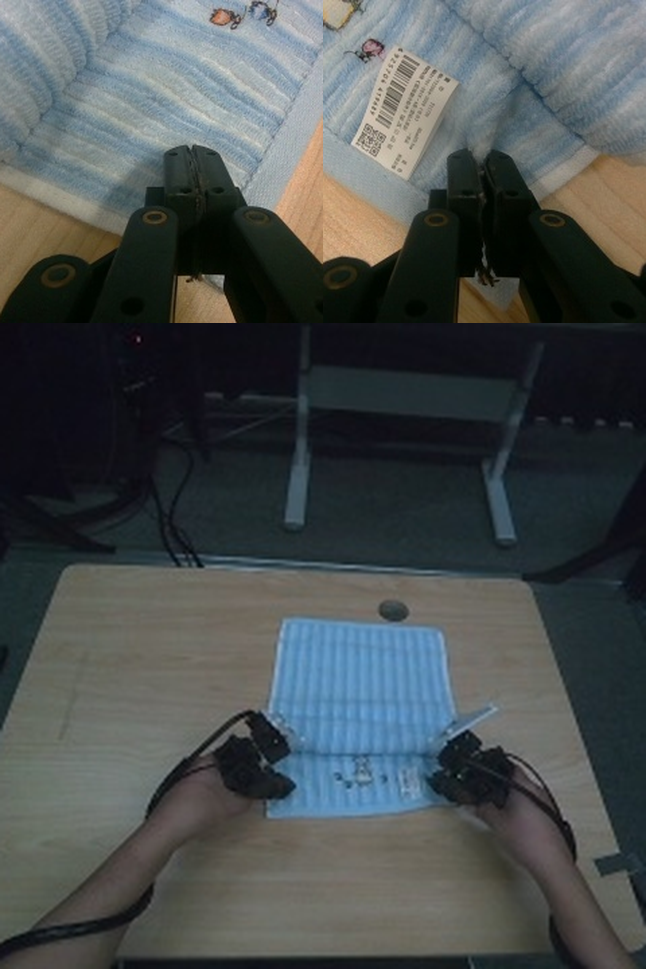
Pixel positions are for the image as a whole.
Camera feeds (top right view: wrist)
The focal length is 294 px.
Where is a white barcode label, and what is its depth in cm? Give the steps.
Pixel: (405, 112)
Endpoints: (370, 97), (435, 130)
Span in the image = sqrt((435 - 370)**2 + (130 - 97)**2) = 73 px
True span ~ 2.4 cm
Distance from the camera = focal length * true span / span in the image = 294 * 2.4 / 73 = 9.7 cm
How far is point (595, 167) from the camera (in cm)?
11.5
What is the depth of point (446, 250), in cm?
6.3
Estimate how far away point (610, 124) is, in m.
0.092
